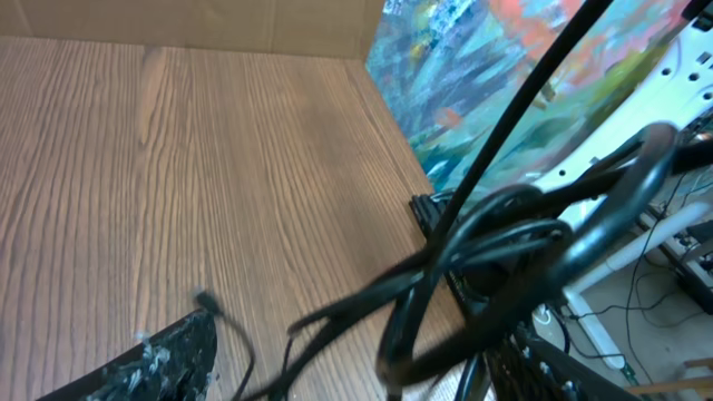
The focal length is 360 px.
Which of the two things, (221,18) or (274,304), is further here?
(221,18)

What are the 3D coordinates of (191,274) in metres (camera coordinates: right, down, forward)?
(-0.187, 0.082, 0.405)

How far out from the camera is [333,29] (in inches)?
28.97

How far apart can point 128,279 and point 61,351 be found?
8.2cm

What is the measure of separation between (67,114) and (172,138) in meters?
0.143

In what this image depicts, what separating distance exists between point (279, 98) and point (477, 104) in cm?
65.3

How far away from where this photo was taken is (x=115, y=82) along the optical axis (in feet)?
1.855

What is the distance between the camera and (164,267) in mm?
403

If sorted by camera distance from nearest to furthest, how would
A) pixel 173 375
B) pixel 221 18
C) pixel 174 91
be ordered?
pixel 173 375, pixel 174 91, pixel 221 18

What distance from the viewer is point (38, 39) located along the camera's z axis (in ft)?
1.913

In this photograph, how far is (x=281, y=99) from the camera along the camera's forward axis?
644 millimetres

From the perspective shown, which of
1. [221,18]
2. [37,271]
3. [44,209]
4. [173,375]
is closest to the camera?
[173,375]

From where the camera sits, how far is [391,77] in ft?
2.920

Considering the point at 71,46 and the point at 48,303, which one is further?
the point at 71,46

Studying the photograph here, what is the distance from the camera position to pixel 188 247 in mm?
424

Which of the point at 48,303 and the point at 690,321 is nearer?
the point at 48,303

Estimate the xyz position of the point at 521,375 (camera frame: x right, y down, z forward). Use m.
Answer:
(0.036, 0.038, 0.078)

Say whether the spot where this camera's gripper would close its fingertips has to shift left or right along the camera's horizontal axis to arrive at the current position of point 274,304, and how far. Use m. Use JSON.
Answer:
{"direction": "left", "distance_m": 0.093}

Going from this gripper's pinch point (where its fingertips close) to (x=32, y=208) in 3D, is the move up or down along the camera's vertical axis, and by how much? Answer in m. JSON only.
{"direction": "up", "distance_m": 0.025}

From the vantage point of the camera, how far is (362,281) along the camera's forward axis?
45.6 cm

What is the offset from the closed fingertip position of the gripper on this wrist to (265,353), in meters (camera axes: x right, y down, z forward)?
(-0.094, 0.124, 0.278)

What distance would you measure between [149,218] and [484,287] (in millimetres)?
405

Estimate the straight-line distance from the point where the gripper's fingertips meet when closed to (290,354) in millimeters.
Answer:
318

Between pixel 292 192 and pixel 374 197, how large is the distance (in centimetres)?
12.4

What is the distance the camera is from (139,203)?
445mm

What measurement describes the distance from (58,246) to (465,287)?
466 mm

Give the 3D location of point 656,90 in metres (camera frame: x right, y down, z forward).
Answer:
(0.244, -0.090, 0.292)
